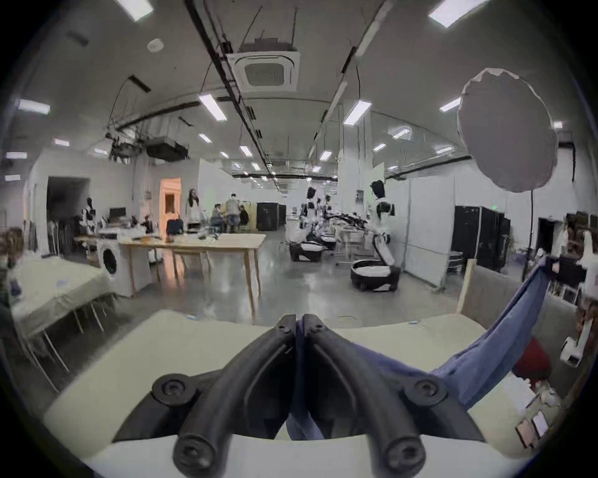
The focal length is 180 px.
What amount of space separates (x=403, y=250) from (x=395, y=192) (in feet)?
3.880

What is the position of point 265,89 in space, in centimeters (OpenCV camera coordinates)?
(-59.8, -264.2, 233.7)

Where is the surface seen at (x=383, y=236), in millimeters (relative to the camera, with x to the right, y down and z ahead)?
(1159, -50, 2272)

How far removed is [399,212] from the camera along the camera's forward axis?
10.209ft

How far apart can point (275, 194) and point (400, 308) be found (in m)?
6.635

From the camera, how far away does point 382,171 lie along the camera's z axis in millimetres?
3050

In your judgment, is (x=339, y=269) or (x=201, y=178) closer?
(x=339, y=269)

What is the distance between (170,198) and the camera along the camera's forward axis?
18.312 feet

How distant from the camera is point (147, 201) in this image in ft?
16.641

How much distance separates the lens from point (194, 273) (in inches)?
105.88

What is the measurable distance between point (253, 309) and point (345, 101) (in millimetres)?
6433

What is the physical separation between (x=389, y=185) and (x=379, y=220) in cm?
173.3

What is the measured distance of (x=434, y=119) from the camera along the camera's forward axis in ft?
13.921

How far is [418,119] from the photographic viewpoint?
4614mm

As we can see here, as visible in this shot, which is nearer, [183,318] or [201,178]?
[183,318]

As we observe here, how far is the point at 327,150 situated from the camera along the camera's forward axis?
21.184ft

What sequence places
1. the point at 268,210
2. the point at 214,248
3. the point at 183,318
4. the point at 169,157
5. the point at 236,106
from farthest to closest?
the point at 268,210 > the point at 169,157 > the point at 236,106 > the point at 214,248 > the point at 183,318

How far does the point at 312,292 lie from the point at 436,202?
7.747 ft

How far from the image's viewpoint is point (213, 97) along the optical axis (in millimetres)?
2565

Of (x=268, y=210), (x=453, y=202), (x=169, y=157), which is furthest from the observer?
(x=268, y=210)

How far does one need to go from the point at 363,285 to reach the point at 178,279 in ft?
9.190

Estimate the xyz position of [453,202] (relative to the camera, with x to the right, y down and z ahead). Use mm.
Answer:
(2205, -537, 1861)

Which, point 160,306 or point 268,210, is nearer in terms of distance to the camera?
point 160,306
